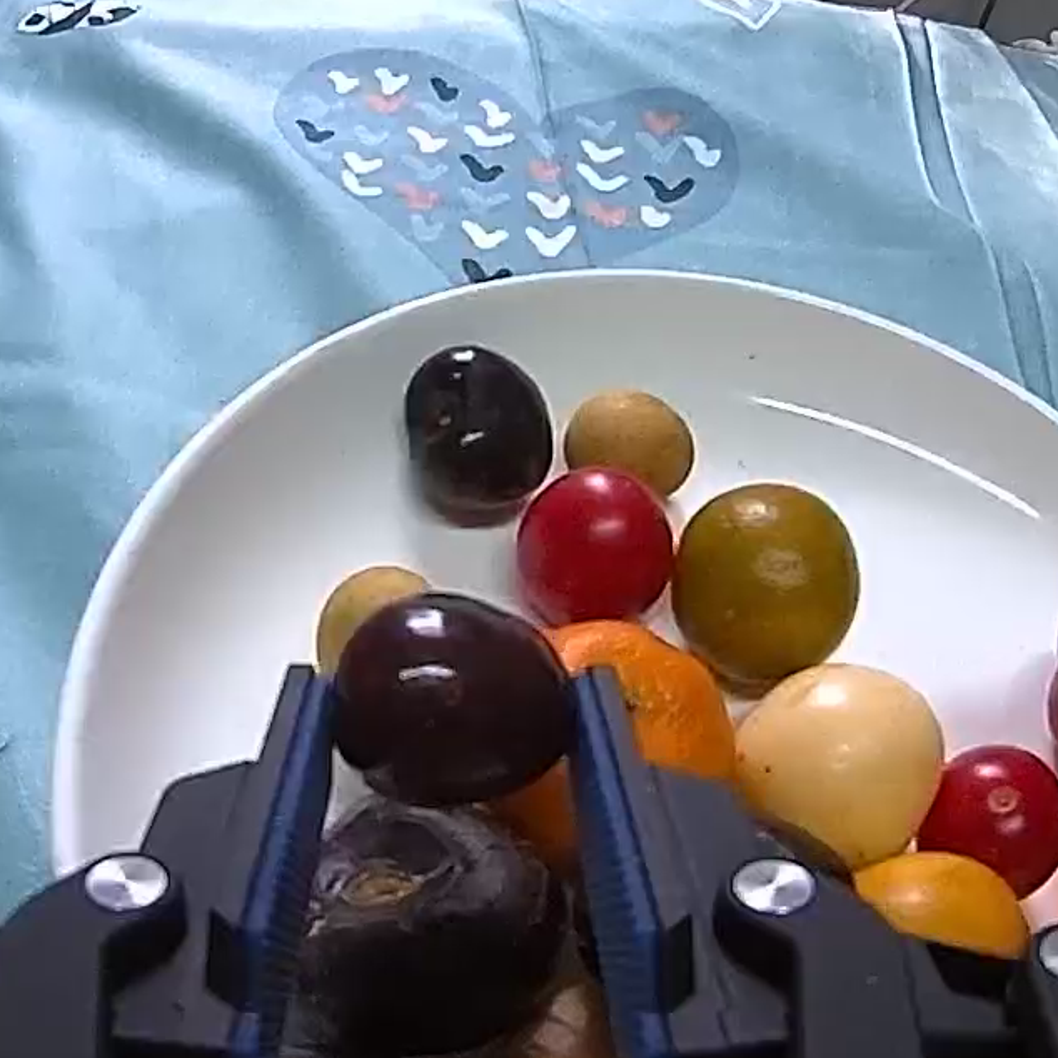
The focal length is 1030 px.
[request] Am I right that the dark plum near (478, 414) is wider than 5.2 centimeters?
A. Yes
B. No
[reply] B
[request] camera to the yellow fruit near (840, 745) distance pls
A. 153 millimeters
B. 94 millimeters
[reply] A
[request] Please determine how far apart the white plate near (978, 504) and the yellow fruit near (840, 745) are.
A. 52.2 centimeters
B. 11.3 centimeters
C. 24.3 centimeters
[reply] B
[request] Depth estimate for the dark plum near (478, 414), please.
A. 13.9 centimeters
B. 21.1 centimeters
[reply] B
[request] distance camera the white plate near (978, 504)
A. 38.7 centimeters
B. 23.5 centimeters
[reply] B
